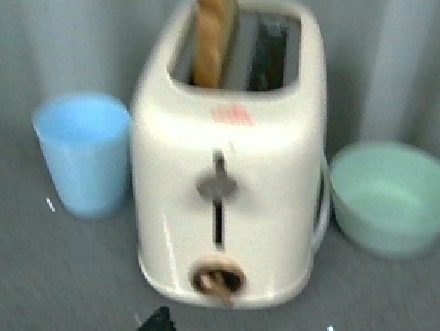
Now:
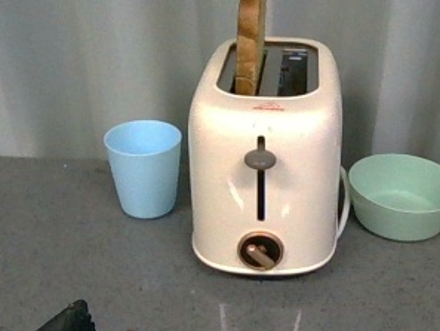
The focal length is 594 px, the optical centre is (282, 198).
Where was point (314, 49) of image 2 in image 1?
[297, 22]
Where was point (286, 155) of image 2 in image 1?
[250, 175]
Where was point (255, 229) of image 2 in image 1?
[211, 253]
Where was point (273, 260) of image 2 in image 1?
[231, 288]
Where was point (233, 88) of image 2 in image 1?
[191, 77]
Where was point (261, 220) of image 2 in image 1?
[218, 243]
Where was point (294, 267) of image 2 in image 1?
[256, 297]
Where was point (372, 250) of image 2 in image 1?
[352, 265]
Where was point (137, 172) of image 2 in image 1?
[75, 161]
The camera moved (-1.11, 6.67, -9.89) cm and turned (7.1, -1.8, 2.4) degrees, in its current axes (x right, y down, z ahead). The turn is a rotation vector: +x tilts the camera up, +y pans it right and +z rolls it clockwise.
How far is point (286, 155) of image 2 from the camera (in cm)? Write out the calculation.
In image 1: (250, 175)
Lens distortion: small
Corrected for the turn = (250, 175) rotated by (-7.1, 1.8, -2.4) degrees = (269, 250)
Parallax in y = 250 - 155 = 95 px
Pixels from centre = 250 - 198 = 52 px
Depth = (focal length * move down - pixels from centre * move ahead) / parallax = (594 * 6.67 - 52 * (-9.89)) / 95 = (3961.98 - (-514.28)) / 95 = 4476.26 / 95 = 47.1 cm
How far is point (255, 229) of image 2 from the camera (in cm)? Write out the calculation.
In image 1: (211, 253)
Lens distortion: small
Corrected for the turn = (211, 253) rotated by (-7.1, 1.8, -2.4) degrees = (233, 331)
Parallax in y = 331 - 229 = 102 px
Pixels from centre = 331 - 198 = 133 px
Depth = (focal length * move down - pixels from centre * move ahead) / parallax = (594 * 6.67 - 133 * (-9.89)) / 102 = (3961.98 - (-1315.37)) / 102 = 5277.35 / 102 = 51.7 cm
